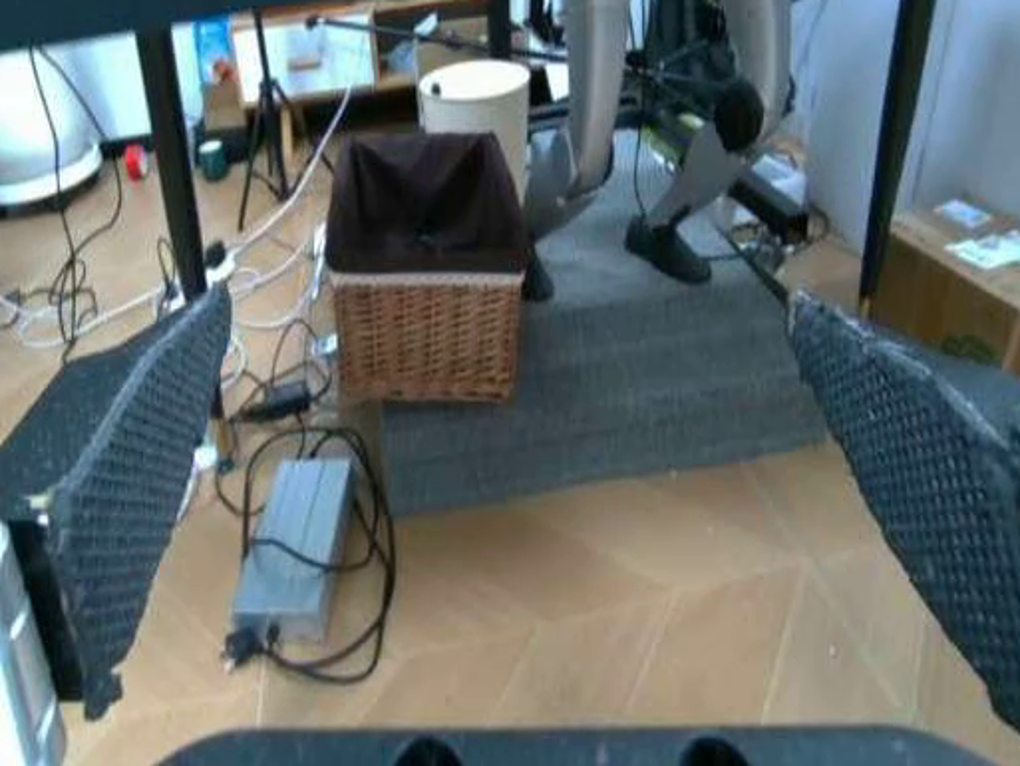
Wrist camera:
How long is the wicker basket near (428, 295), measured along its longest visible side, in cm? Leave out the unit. 29
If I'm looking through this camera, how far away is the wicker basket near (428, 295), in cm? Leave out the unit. 101
